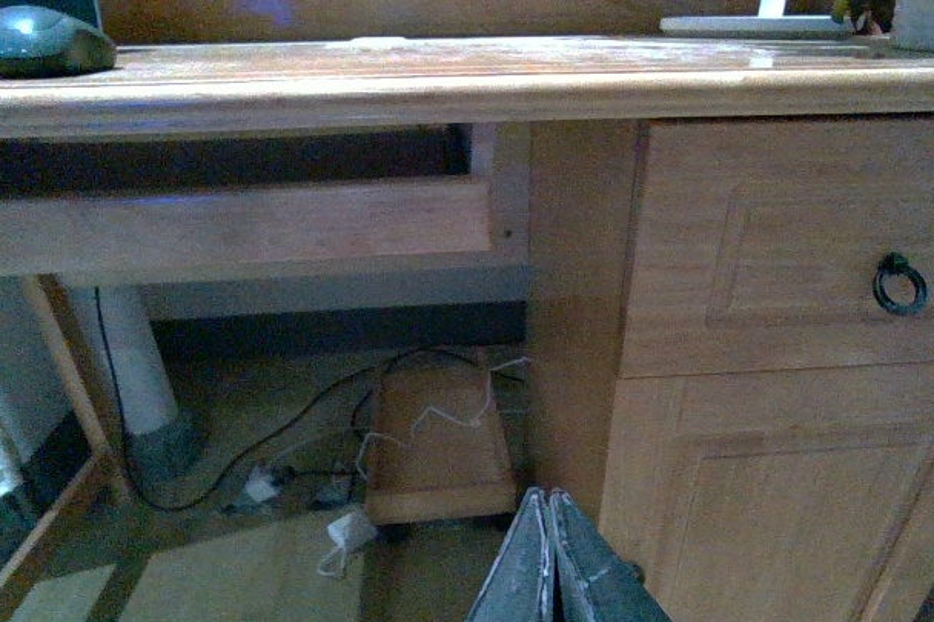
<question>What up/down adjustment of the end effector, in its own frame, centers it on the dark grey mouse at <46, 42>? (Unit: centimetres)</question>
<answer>6 up</answer>
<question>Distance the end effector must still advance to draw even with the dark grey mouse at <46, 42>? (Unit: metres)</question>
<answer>0.34</answer>
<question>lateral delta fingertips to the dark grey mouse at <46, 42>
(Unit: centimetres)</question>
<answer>28 to the left</answer>
